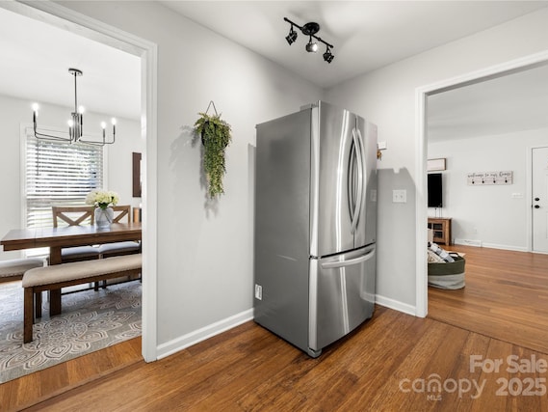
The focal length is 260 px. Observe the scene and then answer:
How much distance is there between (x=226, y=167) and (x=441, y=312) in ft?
8.25

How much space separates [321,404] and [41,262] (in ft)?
9.22

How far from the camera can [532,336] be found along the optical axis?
2.22 m

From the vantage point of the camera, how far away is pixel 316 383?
5.30ft

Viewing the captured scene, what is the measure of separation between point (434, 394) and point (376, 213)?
5.00 feet

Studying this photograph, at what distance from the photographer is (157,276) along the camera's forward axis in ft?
5.86

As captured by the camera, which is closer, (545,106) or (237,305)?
(237,305)

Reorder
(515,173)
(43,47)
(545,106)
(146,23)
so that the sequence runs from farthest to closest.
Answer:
(515,173) → (545,106) → (43,47) → (146,23)

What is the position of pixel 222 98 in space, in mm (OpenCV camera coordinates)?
(-443, -911, 2186)

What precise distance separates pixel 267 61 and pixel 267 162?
1.11 meters

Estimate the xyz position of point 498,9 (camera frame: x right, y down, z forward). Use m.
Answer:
(1.63, -1.43, 1.98)

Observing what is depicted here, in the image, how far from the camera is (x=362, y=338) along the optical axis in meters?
2.16

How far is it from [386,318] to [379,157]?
5.32 ft

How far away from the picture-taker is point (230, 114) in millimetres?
2246

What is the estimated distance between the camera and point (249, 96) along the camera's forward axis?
2.40m

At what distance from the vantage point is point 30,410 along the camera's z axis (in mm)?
1306

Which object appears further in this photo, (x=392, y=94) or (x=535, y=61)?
(x=392, y=94)

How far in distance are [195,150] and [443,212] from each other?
276 inches

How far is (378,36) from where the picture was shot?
2.27m

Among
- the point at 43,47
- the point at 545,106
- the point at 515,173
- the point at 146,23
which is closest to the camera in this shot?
the point at 146,23

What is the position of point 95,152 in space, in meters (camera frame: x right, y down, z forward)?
(-3.05, -0.90, 4.26)

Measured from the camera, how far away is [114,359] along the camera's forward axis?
5.81ft

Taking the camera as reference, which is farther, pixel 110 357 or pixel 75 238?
pixel 75 238
